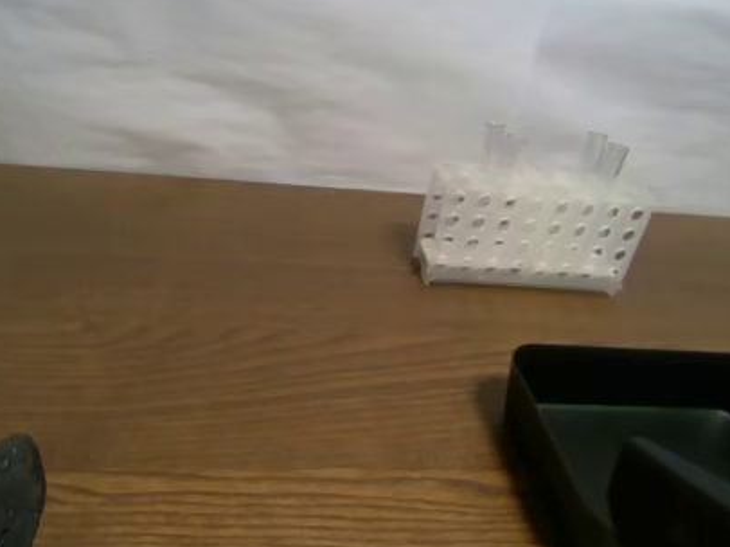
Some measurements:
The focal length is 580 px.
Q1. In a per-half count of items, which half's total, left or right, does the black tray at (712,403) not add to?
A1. left

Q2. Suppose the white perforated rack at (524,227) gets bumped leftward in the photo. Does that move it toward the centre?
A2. yes

